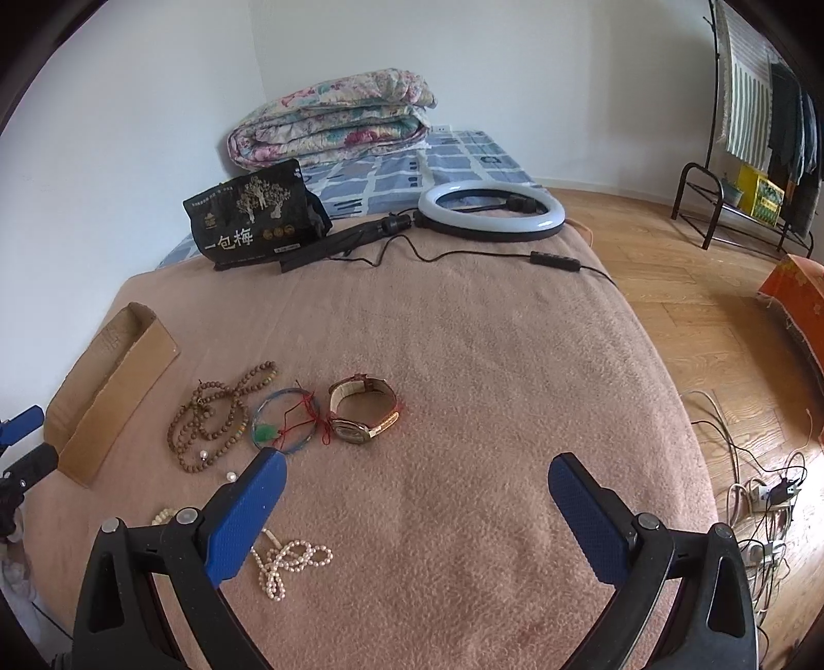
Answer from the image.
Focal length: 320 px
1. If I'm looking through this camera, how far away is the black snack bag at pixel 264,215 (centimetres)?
Roughly 40.9 centimetres from the viewpoint.
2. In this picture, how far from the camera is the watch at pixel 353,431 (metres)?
0.241 metres, roughly.
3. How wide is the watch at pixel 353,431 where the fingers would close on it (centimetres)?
Roughly 6.0 centimetres.
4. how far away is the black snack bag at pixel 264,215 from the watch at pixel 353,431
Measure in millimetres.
Roughly 370 millimetres in a straight line.
